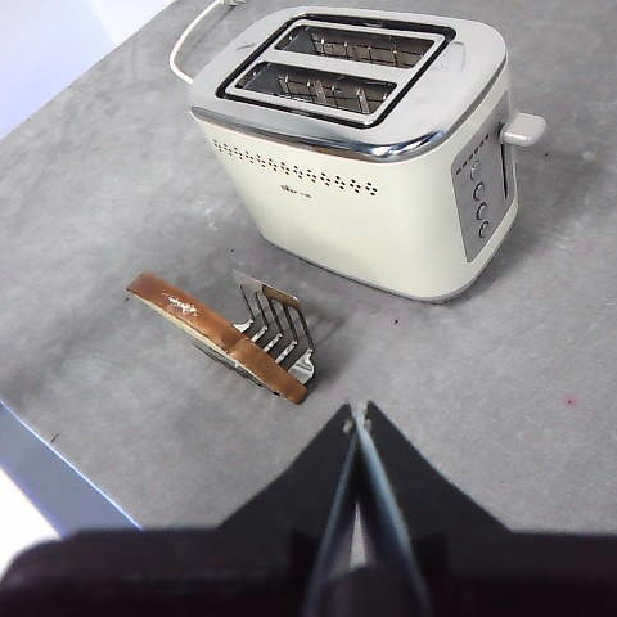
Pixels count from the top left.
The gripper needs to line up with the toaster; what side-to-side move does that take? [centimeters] right: 0.4
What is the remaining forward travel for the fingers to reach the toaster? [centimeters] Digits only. 29.8
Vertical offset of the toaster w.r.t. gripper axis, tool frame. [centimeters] up: 4.3
